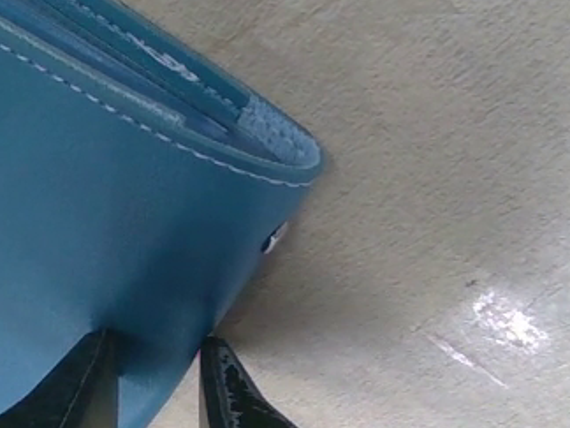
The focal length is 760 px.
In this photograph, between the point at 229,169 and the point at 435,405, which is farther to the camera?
the point at 435,405

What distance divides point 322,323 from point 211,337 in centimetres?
2.1

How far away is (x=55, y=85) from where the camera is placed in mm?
113

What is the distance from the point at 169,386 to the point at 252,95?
0.062 meters

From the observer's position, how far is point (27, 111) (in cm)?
11.7

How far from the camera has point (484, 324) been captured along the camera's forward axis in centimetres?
13.5

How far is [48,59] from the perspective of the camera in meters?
0.111

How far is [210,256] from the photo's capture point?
12.6 cm

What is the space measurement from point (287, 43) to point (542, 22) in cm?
3.7

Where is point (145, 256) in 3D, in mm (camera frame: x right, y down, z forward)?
(-24, 7, 129)

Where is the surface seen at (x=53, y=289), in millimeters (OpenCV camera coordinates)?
(-43, 14, 137)

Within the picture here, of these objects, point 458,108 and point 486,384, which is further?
point 486,384

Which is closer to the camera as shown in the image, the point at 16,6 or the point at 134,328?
the point at 16,6

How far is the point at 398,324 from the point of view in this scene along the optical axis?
14.0cm

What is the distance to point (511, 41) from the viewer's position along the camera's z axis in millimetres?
112

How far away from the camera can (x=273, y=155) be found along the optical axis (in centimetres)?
12.5

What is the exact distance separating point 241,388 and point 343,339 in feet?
0.124
